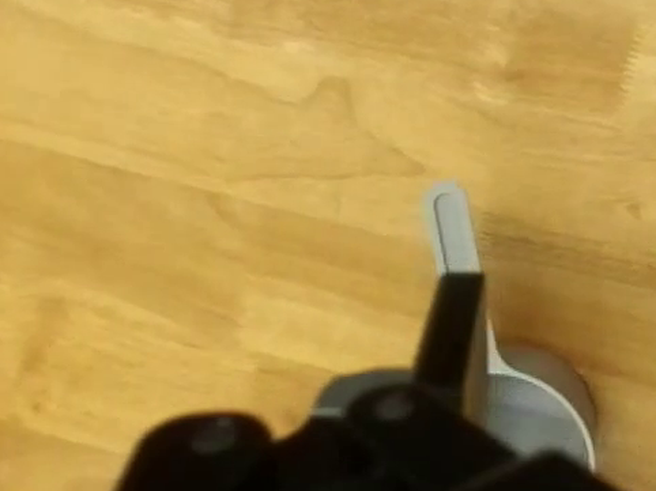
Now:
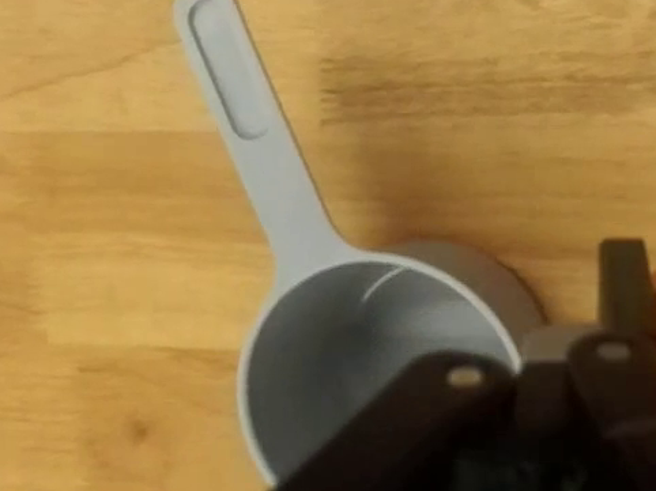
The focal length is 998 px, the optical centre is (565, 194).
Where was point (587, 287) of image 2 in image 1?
[625, 397]
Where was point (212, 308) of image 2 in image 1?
[365, 352]
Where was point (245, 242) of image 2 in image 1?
[399, 314]
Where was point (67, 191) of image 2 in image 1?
[281, 250]
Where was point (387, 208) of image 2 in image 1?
[504, 319]
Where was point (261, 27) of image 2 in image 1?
[449, 181]
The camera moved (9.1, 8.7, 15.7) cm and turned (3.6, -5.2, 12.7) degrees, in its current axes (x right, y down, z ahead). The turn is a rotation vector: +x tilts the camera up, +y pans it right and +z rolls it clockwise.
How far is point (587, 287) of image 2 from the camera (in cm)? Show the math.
Same point in image 1: (625, 397)
Lens distortion: small
With the camera's turn undone = (625, 397) rotated by (-3.6, 5.2, -12.7) degrees = (769, 437)
Shift in x = 769 - 587 = 182 px
Pixels from centre = 769 - 565 = 204 px
Depth = (focal length × move right - pixels from centre × move ahead) / shift = (998 × 9.1 - 204 × 15.7) / 182 = (9081.8 - 3202.8) / 182 = 5879 / 182 = 32.3 cm
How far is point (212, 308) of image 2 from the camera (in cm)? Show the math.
Same point in image 1: (365, 352)
Lens distortion: small
With the camera's turn undone = (365, 352) rotated by (-3.6, 5.2, -12.7) degrees = (501, 445)
Shift in x = 501 - 212 = 289 px
Pixels from centre = 501 - 565 = -64 px
Depth = (focal length × move right - pixels from centre × move ahead) / shift = (998 × 9.1 - (-64) × 15.7) / 289 = (9081.8 - (-1004.8)) / 289 = 10086.6 / 289 = 34.9 cm
